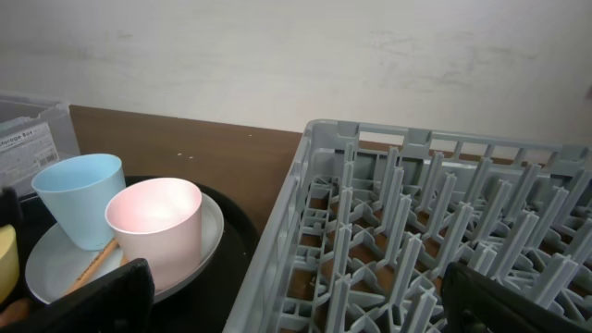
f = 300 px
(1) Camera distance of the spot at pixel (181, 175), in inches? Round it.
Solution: About 19 in from the camera.
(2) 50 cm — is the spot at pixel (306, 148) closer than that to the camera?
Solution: yes
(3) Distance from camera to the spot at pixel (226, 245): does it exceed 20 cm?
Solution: yes
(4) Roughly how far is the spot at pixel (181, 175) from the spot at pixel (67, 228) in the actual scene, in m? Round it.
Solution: Around 0.19 m.
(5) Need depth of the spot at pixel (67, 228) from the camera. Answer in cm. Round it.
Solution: Around 29 cm.
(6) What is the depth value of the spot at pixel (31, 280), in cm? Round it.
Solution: Roughly 27 cm from the viewpoint.
